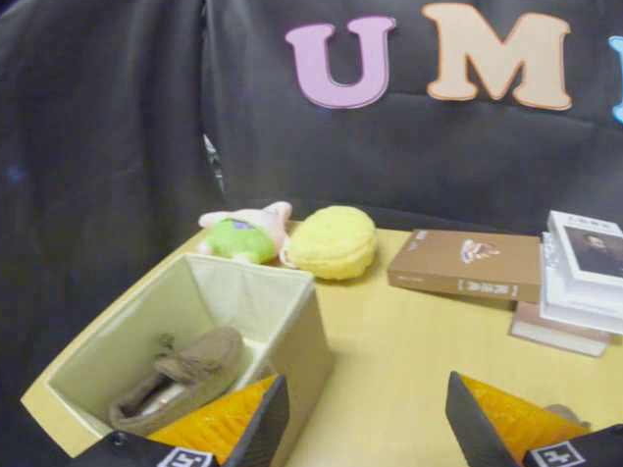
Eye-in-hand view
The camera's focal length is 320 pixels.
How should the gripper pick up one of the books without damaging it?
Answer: Grip it firmly but gently across its closed covers so it doesn't fall open or bend.
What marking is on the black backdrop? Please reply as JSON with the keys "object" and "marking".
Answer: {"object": "black backdrop", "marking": "large colorful capital letters, including U and M"}
How much depth separates the open beige fabric storage box located at <296, 325> from pixel <551, 235> in cm?
Answer: ~21.5 centimetres.
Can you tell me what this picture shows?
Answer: A gripper with orange fingers faces a table holding an open box with a brown shoe inside, some plush toys and a few books, in front of a black backdrop with colorful letters.
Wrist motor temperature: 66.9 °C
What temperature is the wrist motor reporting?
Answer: 66.9 °C
Can you tell if the yellow plush located at <334, 241> is closer to the camera than the table located at <383, 442>? (Y/N)
Answer: N.
